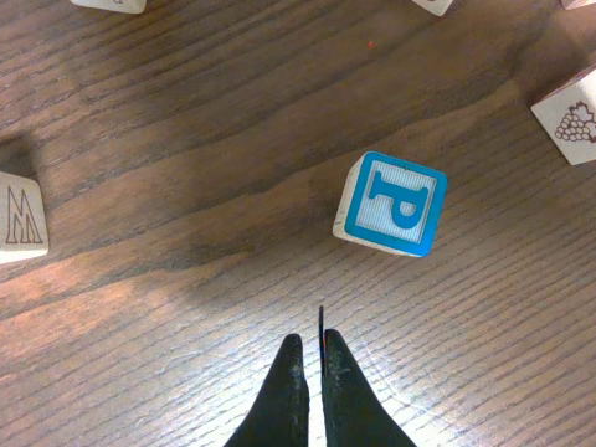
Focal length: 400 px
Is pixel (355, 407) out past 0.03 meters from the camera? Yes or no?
yes
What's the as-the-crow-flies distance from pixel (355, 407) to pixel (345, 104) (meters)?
0.131 meters
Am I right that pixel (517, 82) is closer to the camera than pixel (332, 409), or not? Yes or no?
no
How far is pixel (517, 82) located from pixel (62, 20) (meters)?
0.192 meters
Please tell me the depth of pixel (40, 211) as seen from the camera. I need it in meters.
0.156 meters
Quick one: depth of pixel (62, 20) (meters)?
0.165 meters
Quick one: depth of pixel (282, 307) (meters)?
0.161 meters
